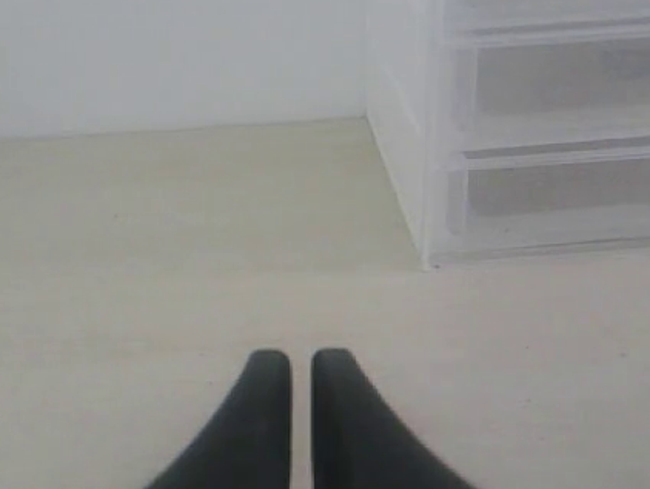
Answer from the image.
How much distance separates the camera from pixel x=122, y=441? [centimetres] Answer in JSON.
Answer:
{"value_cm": 36.8}
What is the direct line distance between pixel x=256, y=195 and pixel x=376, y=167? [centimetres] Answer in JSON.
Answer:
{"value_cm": 10.2}
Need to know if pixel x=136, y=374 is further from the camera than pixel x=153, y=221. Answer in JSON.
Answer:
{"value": false}
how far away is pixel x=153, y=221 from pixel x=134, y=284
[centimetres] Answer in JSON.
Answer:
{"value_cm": 7.8}
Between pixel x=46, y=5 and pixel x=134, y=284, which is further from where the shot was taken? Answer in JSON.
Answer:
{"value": "pixel x=46, y=5"}
